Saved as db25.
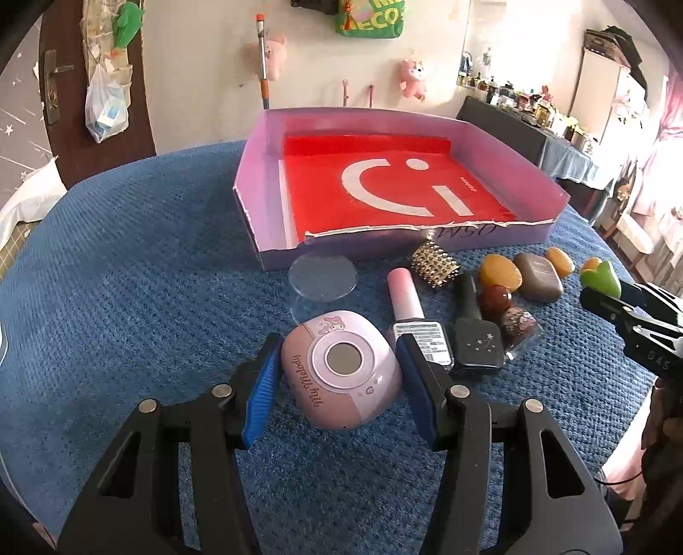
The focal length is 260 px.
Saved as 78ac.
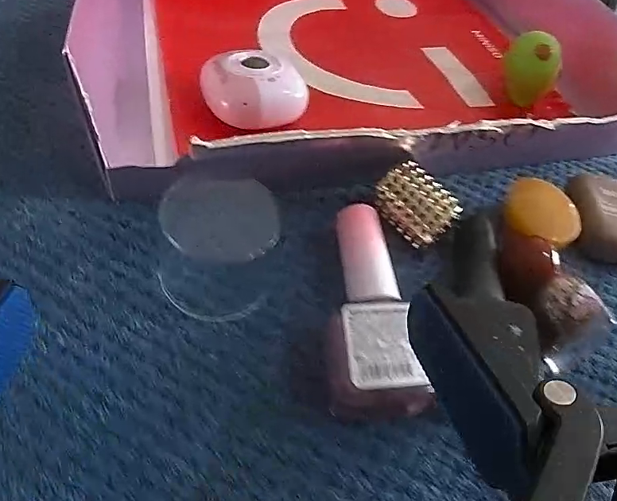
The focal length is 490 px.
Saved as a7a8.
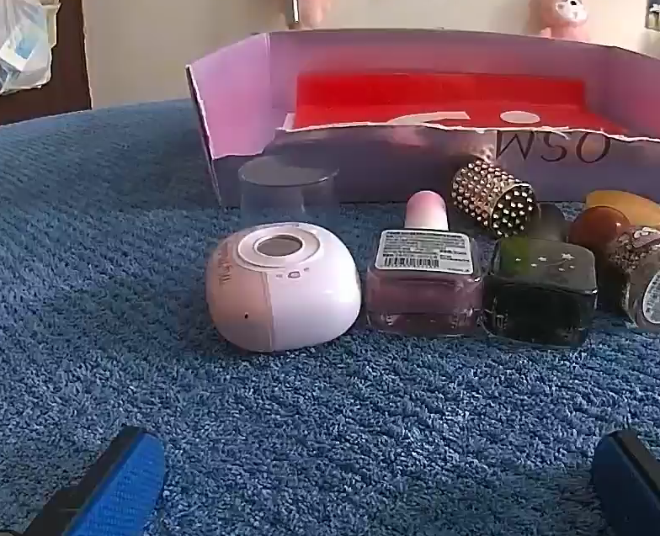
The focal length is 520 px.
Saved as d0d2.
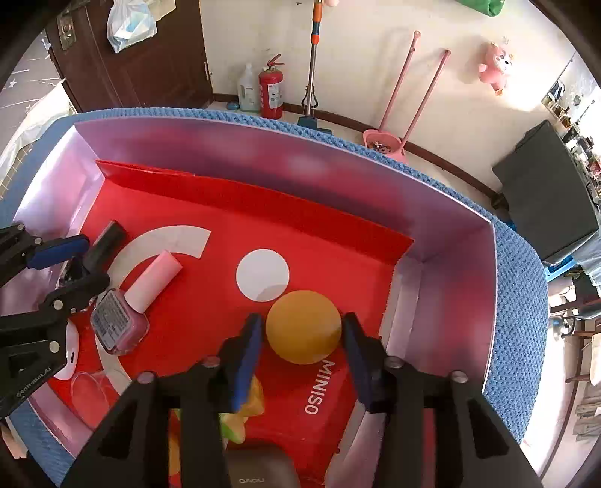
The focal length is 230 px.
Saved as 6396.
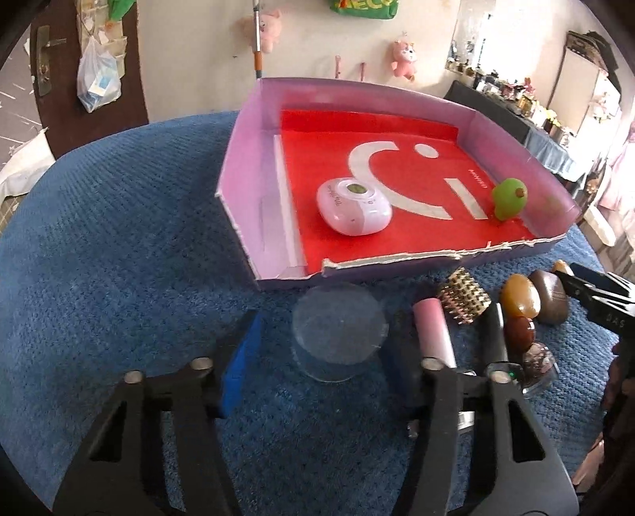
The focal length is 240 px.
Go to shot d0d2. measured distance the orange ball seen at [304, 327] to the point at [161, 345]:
4 in.
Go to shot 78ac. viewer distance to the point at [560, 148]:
9 in.
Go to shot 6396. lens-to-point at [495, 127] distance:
9 in.
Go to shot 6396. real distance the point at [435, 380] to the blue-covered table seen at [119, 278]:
7 in.
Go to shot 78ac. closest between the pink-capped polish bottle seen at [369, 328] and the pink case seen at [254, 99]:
The pink-capped polish bottle.
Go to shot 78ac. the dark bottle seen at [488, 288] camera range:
7 in.
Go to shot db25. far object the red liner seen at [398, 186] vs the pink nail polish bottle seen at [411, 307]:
The red liner.
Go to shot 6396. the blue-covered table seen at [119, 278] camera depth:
5 in.
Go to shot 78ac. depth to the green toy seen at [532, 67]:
10 in.
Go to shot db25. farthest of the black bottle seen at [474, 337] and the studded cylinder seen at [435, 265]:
The studded cylinder.
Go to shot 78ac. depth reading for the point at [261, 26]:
11 in.
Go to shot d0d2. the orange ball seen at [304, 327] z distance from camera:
4 in.
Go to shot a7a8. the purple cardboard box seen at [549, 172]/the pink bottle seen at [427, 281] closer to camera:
The pink bottle.
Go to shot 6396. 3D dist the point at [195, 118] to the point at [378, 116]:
10 in.
